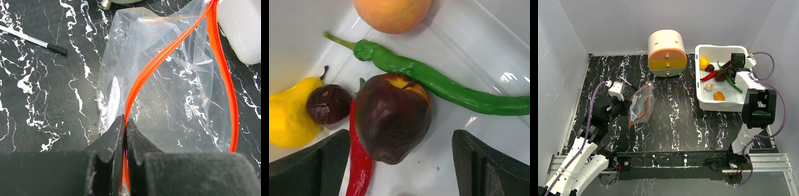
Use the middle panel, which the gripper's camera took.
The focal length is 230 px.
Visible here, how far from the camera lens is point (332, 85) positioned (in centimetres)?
26.7

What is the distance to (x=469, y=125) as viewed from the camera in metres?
0.219

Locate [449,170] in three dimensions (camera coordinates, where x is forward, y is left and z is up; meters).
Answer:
(0.230, -0.052, -0.076)

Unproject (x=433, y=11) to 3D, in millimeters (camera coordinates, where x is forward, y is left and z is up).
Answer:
(228, -35, 86)

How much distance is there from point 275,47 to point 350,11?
9.1 centimetres

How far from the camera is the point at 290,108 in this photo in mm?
260

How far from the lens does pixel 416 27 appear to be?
23.8 cm

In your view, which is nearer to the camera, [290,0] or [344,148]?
[344,148]

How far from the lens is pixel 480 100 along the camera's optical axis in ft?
0.648

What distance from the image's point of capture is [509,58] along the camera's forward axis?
0.195 metres

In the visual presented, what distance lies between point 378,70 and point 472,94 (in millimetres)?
113

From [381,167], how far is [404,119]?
105 millimetres

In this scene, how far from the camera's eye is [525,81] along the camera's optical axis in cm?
19.1

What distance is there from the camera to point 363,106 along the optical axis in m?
0.197

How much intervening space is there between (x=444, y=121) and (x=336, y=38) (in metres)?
0.161

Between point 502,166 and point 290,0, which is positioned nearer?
point 502,166

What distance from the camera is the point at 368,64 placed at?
26.9cm

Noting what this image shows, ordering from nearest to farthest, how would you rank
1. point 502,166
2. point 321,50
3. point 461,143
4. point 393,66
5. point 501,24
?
point 502,166 → point 461,143 → point 501,24 → point 393,66 → point 321,50

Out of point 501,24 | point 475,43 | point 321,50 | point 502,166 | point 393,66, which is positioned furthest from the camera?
point 321,50

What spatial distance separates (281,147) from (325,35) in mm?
151

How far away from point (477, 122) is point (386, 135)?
0.294ft

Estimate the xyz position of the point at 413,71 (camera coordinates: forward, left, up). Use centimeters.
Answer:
(22.5, -1.4, 2.6)

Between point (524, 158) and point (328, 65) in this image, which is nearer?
point (524, 158)
